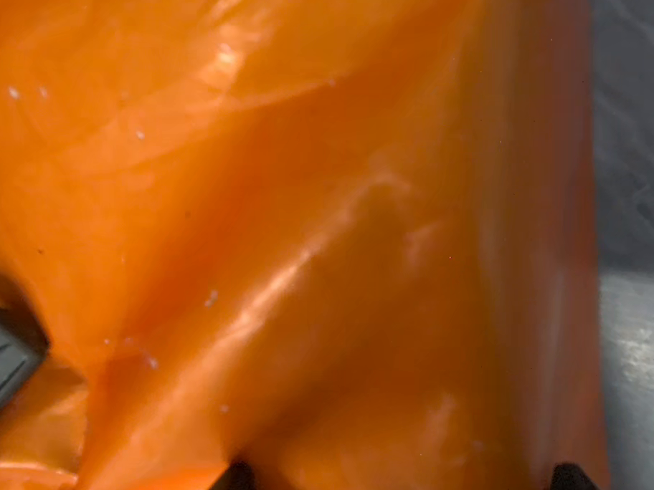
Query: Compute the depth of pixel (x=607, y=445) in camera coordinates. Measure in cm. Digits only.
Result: 13.3
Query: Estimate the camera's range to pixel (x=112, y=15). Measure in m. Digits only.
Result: 0.070
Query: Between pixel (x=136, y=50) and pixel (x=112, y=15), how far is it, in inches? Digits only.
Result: 0.2
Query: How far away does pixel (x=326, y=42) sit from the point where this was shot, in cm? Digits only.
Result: 6.1
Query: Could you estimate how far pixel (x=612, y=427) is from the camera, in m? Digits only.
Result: 0.131
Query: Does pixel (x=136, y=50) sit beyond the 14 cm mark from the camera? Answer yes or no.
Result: no
